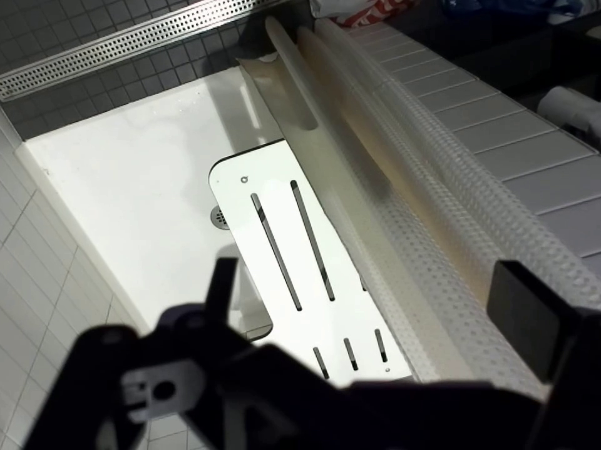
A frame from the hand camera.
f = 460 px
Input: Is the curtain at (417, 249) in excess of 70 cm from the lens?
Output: No
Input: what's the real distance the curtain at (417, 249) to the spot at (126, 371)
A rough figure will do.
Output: 41 cm
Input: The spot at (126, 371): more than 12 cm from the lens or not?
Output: No
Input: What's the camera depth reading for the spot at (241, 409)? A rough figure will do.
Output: 9 cm
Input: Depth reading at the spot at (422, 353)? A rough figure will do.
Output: 40 cm
